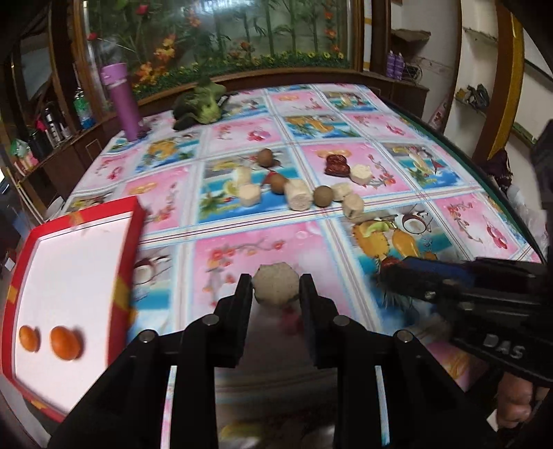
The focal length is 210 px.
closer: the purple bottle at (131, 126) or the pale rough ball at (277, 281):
The pale rough ball.
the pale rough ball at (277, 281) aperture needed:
25 millimeters.
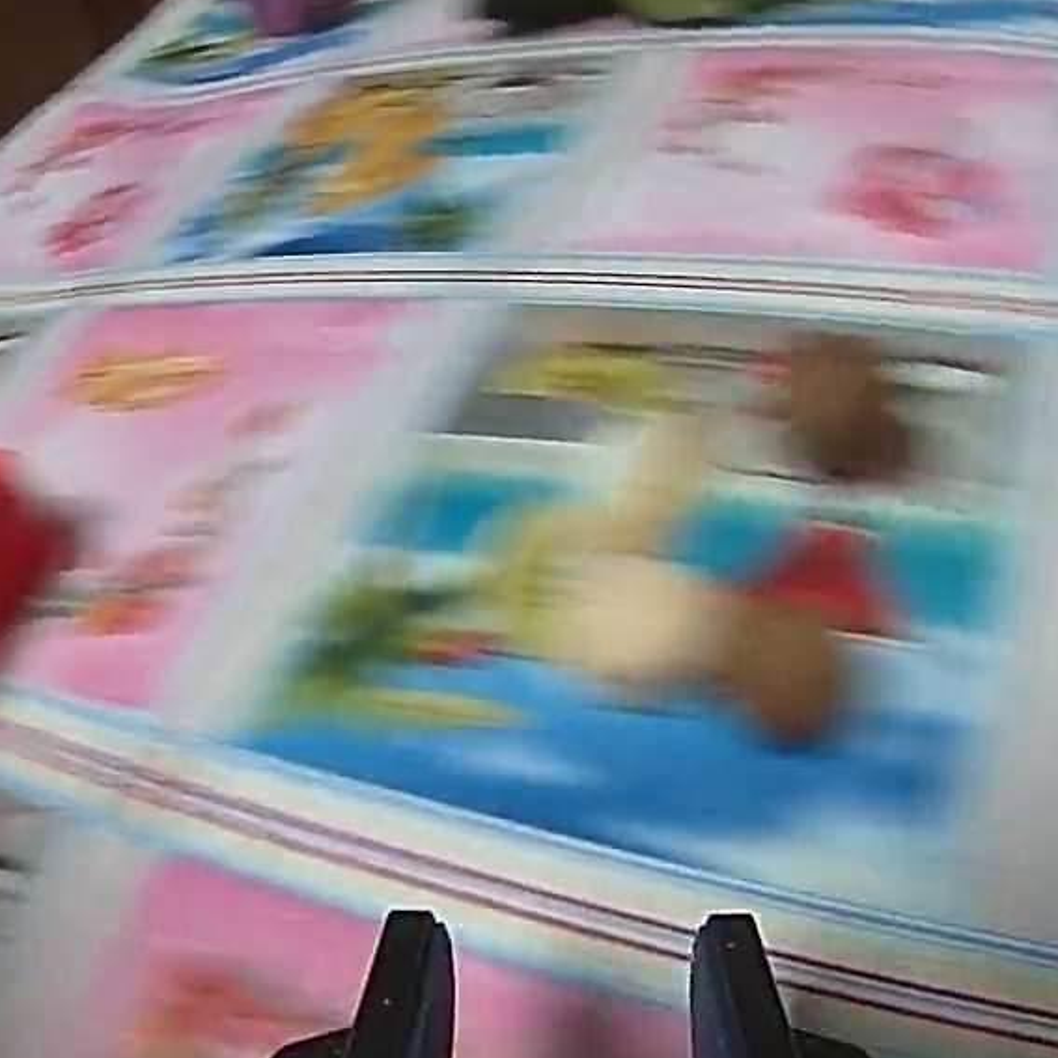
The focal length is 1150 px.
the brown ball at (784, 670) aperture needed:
18 millimeters.
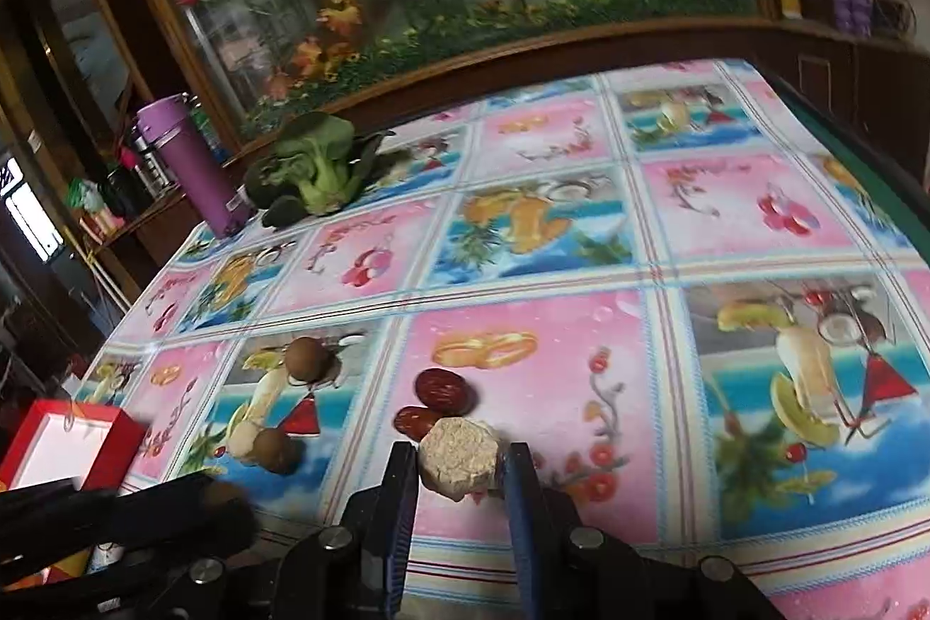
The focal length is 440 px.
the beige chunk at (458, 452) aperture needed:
22 millimeters.
